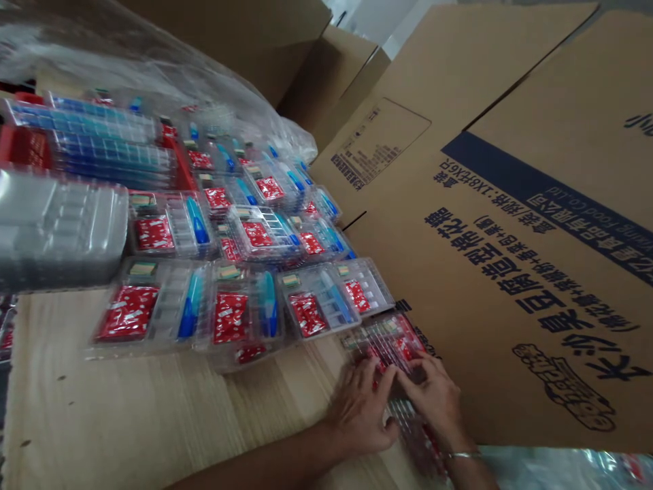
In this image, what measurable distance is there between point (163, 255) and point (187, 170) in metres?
0.283

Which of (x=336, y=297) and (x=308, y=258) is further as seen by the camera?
(x=308, y=258)

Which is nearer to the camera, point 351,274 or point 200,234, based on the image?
point 200,234

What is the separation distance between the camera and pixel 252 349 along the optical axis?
0.299m

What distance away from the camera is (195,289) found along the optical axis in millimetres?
302

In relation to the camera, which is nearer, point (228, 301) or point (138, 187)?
point (228, 301)

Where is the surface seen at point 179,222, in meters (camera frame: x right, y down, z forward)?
(-0.246, -0.049, 0.359)

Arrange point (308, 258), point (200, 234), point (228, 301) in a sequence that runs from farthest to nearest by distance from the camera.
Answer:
point (308, 258) > point (200, 234) > point (228, 301)

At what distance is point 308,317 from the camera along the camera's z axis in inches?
13.48

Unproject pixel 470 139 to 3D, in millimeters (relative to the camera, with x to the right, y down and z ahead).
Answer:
(269, -260, 406)

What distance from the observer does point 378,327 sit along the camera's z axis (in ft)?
1.411

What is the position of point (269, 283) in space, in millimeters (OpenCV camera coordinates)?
(-91, 81, 341)

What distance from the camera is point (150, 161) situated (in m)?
0.363

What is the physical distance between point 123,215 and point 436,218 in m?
0.520

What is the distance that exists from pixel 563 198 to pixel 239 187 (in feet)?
1.857

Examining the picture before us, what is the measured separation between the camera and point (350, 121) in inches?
26.21

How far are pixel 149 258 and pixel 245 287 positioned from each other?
14.3cm

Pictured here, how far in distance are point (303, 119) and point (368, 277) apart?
92.9 centimetres

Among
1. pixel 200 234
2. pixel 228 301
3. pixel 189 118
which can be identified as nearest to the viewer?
pixel 228 301

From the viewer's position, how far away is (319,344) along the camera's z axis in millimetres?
417

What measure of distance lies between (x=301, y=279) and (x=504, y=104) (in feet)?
3.803

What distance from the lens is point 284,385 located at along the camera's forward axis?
13.02 inches

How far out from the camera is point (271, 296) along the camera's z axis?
32.6cm
